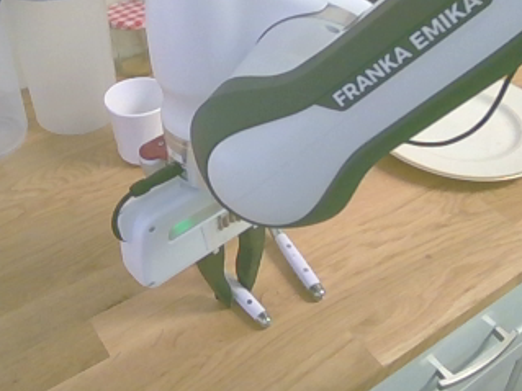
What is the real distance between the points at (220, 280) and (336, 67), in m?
0.327
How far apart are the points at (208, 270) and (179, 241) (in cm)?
7.5
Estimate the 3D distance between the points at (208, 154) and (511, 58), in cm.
16.4
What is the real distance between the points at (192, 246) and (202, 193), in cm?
5.0
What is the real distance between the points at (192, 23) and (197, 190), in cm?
14.6
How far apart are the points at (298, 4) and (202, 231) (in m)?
0.212
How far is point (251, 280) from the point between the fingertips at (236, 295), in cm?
2.4
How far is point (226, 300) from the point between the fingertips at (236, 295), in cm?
2.8
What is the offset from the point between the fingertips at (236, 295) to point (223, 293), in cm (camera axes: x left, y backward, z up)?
1.2, 3.5, 1.0
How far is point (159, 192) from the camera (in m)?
0.496
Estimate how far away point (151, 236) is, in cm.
49.0
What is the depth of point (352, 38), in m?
0.306
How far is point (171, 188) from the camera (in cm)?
50.2
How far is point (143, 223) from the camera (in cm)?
48.2
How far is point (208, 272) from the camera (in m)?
0.580
